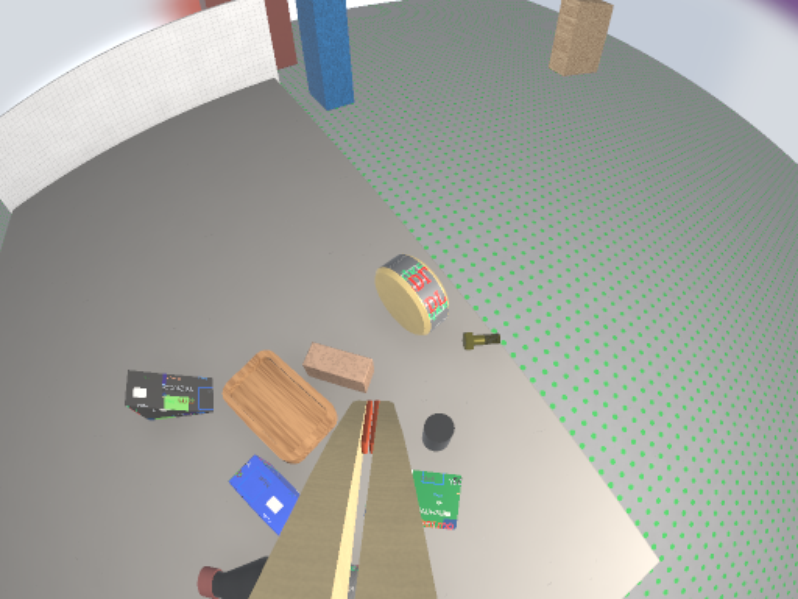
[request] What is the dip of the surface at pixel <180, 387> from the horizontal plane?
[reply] 30°
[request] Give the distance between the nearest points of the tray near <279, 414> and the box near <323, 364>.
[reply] 0.8 cm
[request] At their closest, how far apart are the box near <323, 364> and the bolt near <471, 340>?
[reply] 9.9 cm
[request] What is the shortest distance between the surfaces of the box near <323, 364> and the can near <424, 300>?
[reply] 5.6 cm
